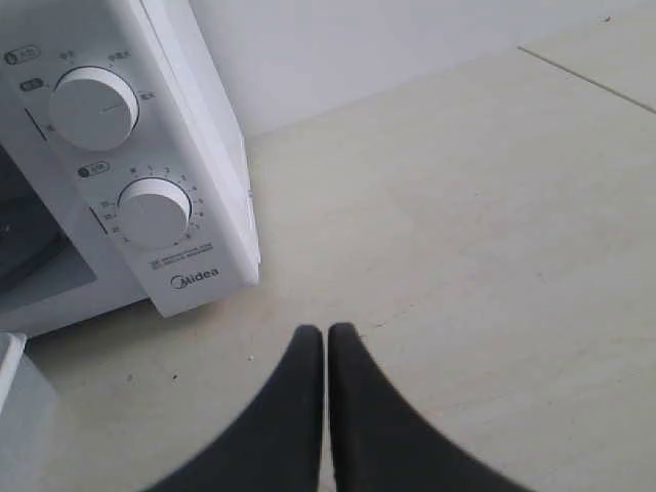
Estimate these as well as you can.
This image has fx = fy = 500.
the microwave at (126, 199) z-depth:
32.0 cm
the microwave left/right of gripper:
left
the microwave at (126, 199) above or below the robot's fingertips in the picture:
above
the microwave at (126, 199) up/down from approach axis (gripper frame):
2.5 cm down
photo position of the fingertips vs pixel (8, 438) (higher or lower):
higher
